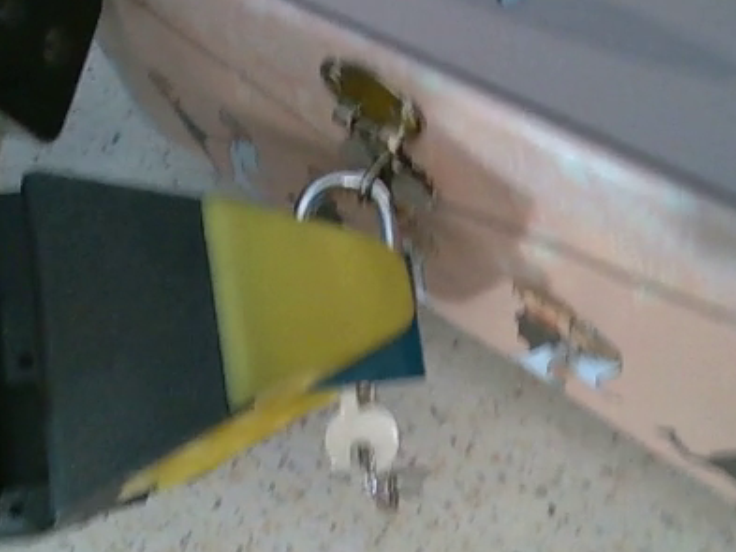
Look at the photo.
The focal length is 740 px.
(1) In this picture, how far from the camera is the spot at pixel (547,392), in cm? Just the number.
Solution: 22.1
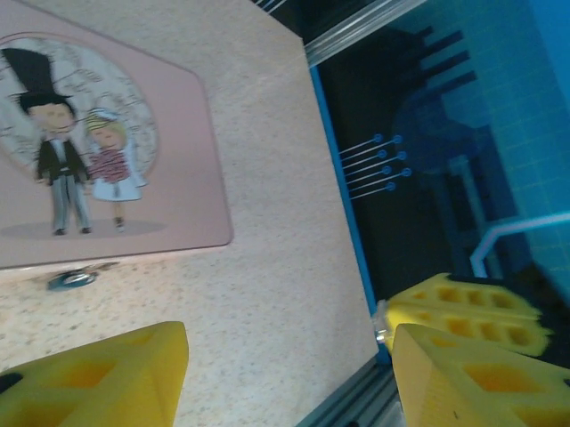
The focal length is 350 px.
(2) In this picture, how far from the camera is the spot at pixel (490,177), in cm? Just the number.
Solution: 63.1
